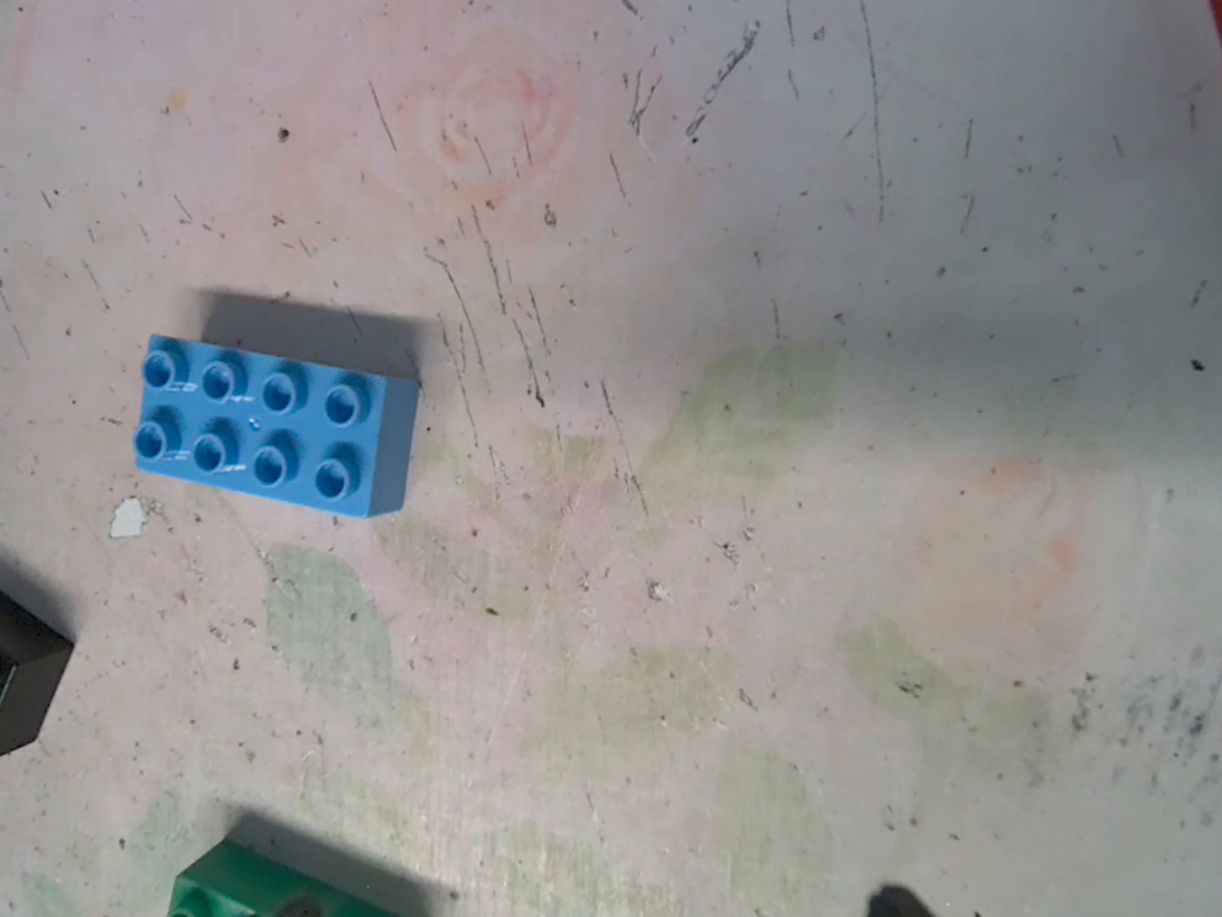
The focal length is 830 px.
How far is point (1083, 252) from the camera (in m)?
0.18
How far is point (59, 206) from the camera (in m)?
0.24
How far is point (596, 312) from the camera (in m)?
0.20
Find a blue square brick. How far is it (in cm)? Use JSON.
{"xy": [249, 423], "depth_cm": 20.3}
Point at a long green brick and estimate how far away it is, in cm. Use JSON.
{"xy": [233, 885], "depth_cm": 21.2}
